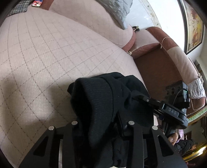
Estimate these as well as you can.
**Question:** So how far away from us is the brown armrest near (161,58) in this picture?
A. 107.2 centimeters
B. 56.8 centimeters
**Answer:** B.

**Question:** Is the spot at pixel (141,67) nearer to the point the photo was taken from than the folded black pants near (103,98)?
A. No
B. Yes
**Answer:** A.

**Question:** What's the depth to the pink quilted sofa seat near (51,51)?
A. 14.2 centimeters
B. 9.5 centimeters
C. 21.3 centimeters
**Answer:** A.

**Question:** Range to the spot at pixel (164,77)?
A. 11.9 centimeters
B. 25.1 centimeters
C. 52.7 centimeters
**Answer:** C.

